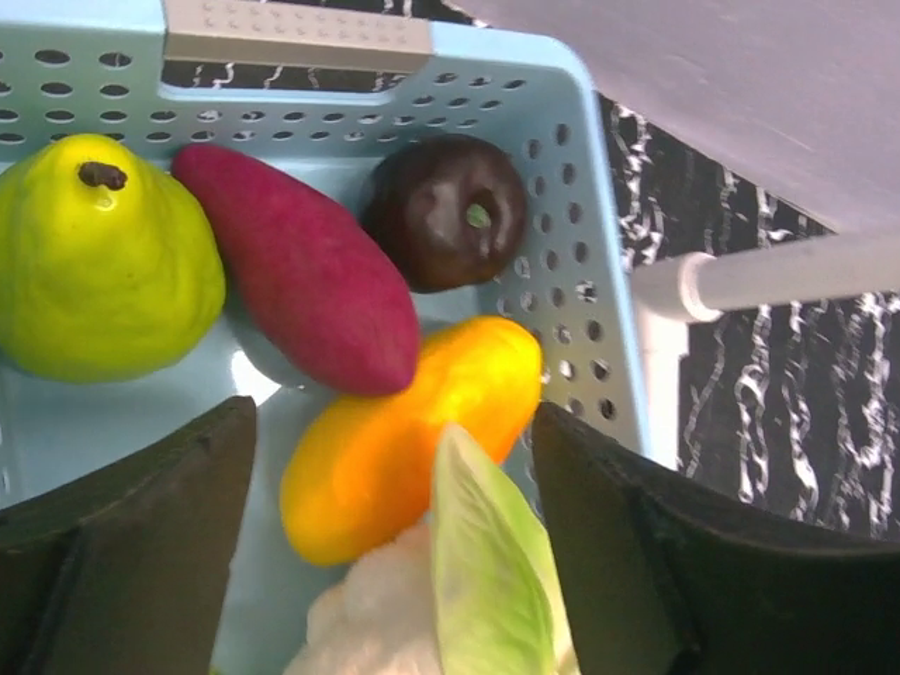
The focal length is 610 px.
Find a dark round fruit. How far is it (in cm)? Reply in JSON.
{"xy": [445, 211], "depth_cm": 21.8}
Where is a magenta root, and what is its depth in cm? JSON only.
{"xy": [301, 267], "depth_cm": 19.2}
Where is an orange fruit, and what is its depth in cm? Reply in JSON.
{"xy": [407, 436], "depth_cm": 20.0}
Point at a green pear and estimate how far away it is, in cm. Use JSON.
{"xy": [90, 260], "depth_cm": 14.7}
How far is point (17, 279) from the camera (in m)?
0.16
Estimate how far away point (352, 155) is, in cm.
25.1
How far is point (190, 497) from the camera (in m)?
0.10
